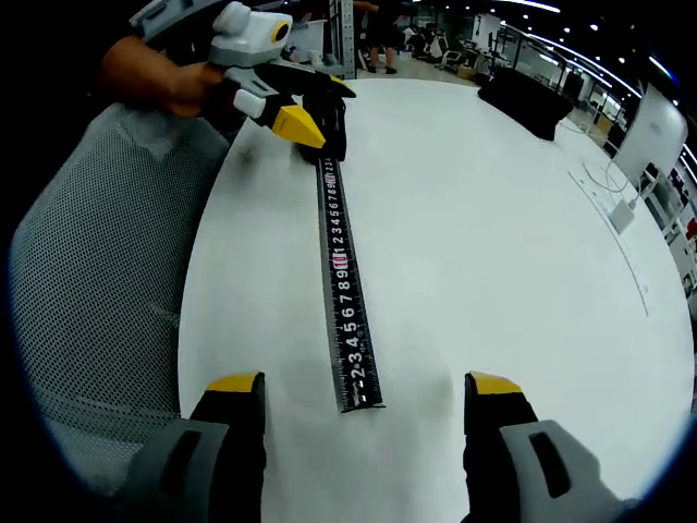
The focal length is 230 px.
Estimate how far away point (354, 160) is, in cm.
25.1
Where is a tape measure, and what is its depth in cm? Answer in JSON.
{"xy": [354, 367], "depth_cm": 12.8}
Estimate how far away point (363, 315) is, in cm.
14.7
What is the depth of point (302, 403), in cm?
12.9
